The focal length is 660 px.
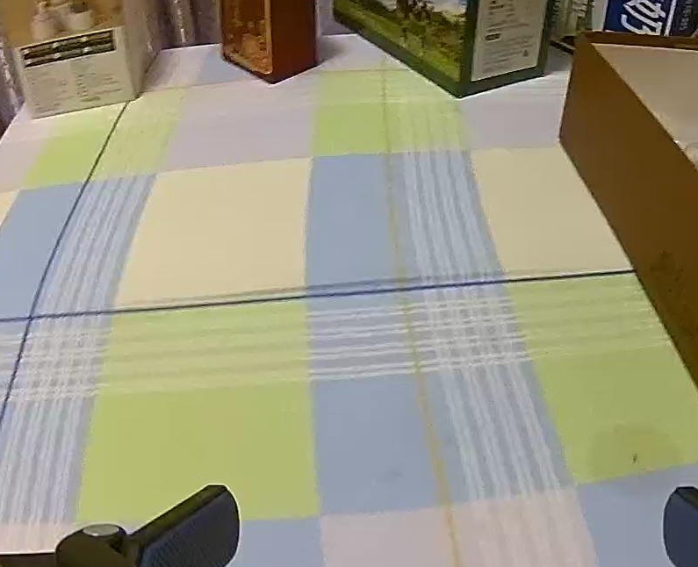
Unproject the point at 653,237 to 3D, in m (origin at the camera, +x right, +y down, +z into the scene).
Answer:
(0.216, -0.036, 0.432)

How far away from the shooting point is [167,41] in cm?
151.1

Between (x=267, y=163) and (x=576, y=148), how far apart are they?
0.28 meters

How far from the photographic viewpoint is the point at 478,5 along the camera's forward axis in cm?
59.1

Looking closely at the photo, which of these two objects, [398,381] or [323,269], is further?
[323,269]

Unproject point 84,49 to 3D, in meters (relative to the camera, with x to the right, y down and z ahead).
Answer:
(-0.288, -0.250, 0.630)

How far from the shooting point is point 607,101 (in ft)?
1.58

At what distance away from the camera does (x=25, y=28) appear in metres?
0.60

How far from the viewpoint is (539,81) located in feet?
2.27

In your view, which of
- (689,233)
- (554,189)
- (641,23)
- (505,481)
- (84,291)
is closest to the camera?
(505,481)

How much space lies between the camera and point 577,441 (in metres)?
0.37

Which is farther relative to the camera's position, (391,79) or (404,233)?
(391,79)

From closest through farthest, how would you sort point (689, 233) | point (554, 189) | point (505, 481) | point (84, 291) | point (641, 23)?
point (505, 481), point (689, 233), point (84, 291), point (554, 189), point (641, 23)

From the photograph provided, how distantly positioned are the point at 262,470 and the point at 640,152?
0.34 metres

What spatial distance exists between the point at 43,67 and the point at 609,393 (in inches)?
25.10

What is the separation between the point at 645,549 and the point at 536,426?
0.10m

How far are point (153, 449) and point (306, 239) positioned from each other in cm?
20.6

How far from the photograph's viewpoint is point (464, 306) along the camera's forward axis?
0.45m

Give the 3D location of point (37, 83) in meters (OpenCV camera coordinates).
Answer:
(-0.350, -0.222, 0.646)

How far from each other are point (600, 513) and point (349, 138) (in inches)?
16.15

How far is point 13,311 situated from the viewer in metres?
0.47

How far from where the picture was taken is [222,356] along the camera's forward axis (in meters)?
0.43

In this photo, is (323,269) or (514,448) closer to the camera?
(514,448)
